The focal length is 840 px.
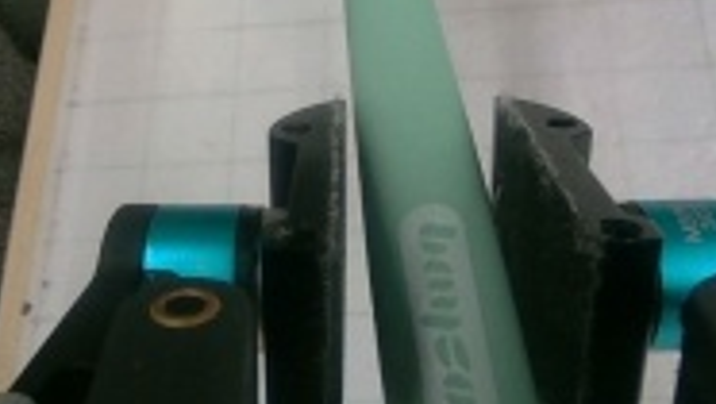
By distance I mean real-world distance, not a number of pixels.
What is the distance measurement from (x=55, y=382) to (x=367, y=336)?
0.13m

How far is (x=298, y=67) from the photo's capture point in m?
0.22

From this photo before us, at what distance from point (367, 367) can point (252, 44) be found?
0.09 metres

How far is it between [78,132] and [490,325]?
6.70 inches

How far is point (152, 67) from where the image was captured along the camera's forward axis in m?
0.23

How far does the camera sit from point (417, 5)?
0.10 m

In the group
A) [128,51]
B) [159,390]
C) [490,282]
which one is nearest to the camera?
[159,390]

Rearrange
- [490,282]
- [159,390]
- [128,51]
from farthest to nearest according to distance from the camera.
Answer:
1. [128,51]
2. [490,282]
3. [159,390]

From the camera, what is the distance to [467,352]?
77 mm

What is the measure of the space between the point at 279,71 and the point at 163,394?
0.17 m

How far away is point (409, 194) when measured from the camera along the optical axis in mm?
86

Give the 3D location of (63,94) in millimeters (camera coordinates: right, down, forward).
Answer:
(-81, -30, 227)

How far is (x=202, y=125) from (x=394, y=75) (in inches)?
5.20

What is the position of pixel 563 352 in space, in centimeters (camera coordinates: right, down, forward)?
(1.8, 1.3, 7.6)

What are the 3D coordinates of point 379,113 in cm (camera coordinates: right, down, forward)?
(0.2, -1.0, 9.1)

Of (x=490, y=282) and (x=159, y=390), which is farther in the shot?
(x=490, y=282)

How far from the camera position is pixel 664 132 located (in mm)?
199

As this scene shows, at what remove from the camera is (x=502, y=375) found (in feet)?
0.25

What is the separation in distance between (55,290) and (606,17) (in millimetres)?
154

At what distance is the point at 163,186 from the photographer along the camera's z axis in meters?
0.21

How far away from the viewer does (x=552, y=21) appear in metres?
0.21

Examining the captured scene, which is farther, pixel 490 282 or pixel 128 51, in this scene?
pixel 128 51
